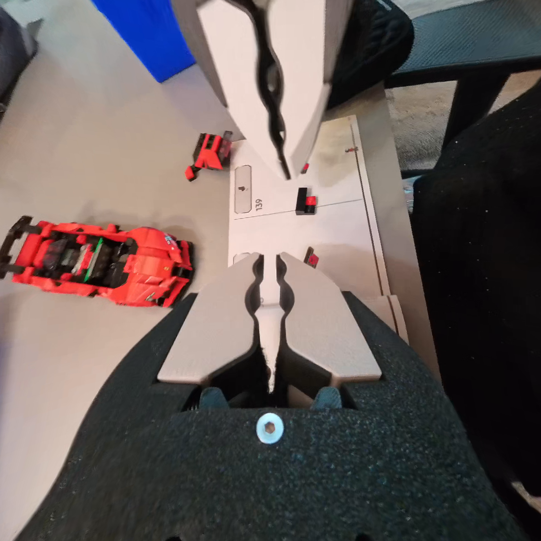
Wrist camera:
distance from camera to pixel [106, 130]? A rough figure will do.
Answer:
Roughly 30 cm from the viewpoint.
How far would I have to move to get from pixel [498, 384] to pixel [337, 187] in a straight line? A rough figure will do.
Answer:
Best guess: 18 cm.
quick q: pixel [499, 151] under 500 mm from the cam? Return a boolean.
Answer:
True
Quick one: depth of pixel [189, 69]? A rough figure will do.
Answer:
It's roughly 29 cm from the lens.
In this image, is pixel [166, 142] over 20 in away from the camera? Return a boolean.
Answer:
False
